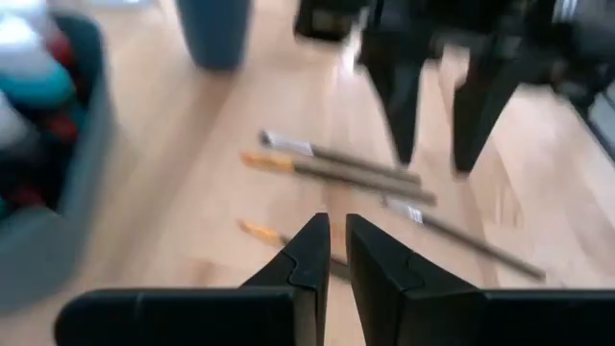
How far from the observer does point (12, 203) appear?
15.5 centimetres

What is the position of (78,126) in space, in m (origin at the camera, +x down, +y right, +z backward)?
(-0.033, -0.157, -0.208)

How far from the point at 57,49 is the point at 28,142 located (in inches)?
3.34

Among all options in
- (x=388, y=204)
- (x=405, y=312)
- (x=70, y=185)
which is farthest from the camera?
(x=388, y=204)

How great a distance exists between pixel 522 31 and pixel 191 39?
0.284 meters

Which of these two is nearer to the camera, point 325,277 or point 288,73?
point 325,277

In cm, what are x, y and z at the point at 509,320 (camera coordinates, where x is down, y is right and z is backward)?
(1.7, 2.3, -3.5)

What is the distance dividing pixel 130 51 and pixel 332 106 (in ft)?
0.761

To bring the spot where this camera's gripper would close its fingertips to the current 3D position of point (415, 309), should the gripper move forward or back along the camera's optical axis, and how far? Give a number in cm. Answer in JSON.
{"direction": "back", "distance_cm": 5.8}

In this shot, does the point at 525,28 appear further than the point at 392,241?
Yes

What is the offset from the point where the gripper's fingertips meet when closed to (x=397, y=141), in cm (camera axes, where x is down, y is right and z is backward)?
(-4.0, 4.4, -8.2)

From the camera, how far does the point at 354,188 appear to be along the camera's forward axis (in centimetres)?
27.1

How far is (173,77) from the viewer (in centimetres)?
32.5

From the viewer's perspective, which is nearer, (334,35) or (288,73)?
(334,35)

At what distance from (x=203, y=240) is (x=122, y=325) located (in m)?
0.192

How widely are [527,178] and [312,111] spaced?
23.4 centimetres

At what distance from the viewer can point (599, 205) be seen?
313mm

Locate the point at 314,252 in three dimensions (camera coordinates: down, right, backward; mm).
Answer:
(18, 1, -75)

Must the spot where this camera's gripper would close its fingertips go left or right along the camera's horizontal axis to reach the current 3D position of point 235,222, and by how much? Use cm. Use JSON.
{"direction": "left", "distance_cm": 6.5}

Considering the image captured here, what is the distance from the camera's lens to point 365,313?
82 mm

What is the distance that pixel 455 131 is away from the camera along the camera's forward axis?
0.208 m

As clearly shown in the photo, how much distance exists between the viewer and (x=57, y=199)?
18.1 centimetres

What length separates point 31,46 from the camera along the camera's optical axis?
0.169m

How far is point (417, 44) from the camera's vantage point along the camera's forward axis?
17.0 cm

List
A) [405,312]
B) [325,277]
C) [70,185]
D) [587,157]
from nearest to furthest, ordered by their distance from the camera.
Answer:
[405,312]
[325,277]
[70,185]
[587,157]

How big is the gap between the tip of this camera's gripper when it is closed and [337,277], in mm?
120

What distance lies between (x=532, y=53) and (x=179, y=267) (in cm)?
25.0
